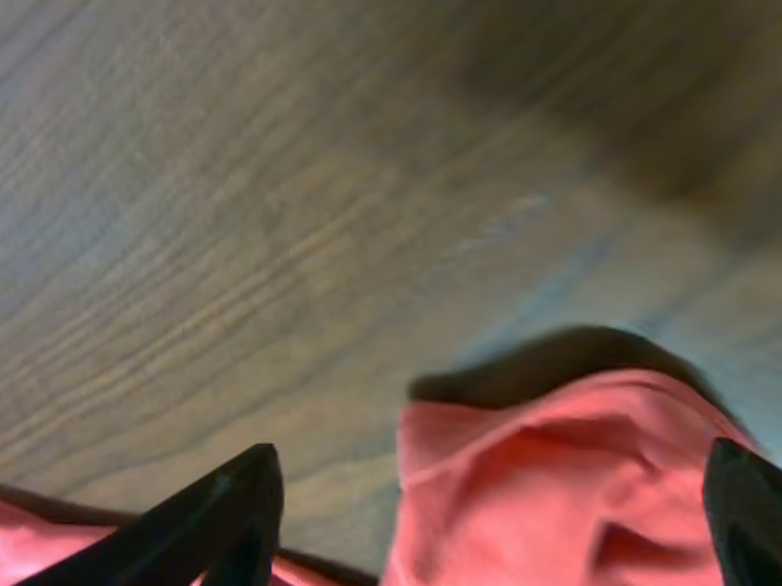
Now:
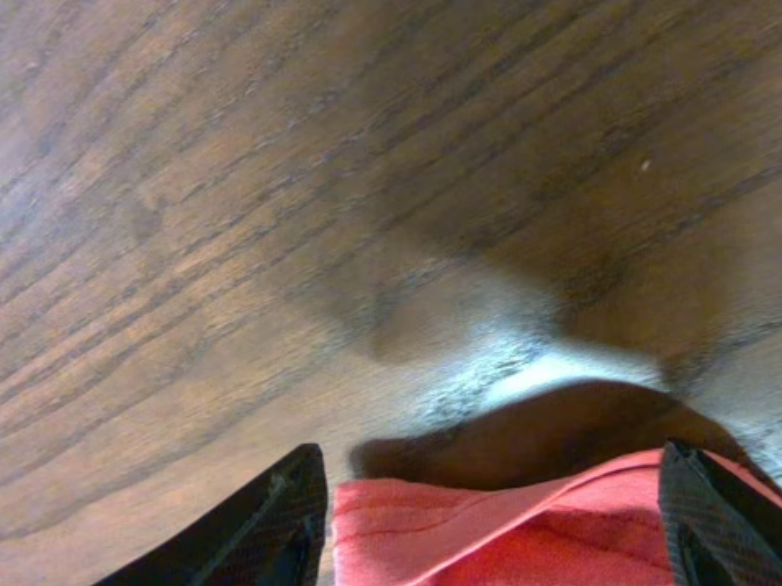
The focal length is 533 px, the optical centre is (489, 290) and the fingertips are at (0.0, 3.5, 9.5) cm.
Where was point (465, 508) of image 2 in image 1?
[490, 418]
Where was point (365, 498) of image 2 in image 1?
[419, 414]
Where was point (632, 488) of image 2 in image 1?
[610, 400]
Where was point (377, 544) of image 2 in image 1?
[428, 443]
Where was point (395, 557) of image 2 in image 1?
[440, 451]
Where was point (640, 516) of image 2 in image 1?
[616, 421]
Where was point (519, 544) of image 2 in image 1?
[524, 442]
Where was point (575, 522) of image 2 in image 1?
[566, 426]
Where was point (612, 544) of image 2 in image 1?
[596, 442]
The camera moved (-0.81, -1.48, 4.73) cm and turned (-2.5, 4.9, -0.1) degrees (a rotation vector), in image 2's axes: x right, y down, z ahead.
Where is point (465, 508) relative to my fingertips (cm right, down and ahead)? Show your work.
In image 1: (490, 418)
Lens distortion: small
Corrected for the turn = (490, 418) rotated by (2.5, -4.9, 0.1) degrees = (444, 394)
Parallax in y = 394 − 508 = -114 px
Pixels from centre = 394 − 290 = 104 px
Depth = (focal length × move down − pixels from centre × move ahead) / parallax = (533 × (-1.48) − 104 × 4.73) / (-114) = (-788.84 − 491.92) / (-114) = -1280.76 / (-114) = 11.2 cm
Right of the camera = (x − centre x) × depth / focal length = (465 − 489) × 11.2 / 533 = -0.5 cm
Down from the camera = (y − centre y) × depth / focal length = (508 − 290) × 11.2 / 533 = 4.6 cm
Offset = (right, down, depth) − fingertips = (-0.5, 4.6, 11.2) − (0.0, 3.5, 9.5) = (-0.5, 1.1, 1.7) cm
Would closing now pinch that exact spot? maybe
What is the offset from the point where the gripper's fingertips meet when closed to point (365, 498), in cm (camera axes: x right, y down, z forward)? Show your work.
In image 1: (419, 414)
Lens distortion: small
Corrected for the turn = (419, 414) rotated by (2.5, -4.9, 0.1) degrees = (373, 391)
Parallax in y = 391 − 498 = -107 px
Pixels from centre = 391 − 290 = 101 px
Depth = (focal length × move down − pixels from centre × move ahead) / parallax = (533 × (-1.48) − 101 × 4.73) / (-107) = (-788.84 − 477.73) / (-107) = -1266.57 / (-107) = 11.8 cm
Right of the camera = (x − centre x) × depth / focal length = (365 − 489) × 11.8 / 533 = -2.7 cm
Down from the camera = (y − centre y) × depth / focal length = (498 − 290) × 11.8 / 533 = 4.6 cm
Offset = (right, down, depth) − fingertips = (-2.7, 4.6, 11.8) − (0.0, 3.5, 9.5) = (-2.7, 1.1, 2.3) cm
Would closing now pinch that exact spot? no
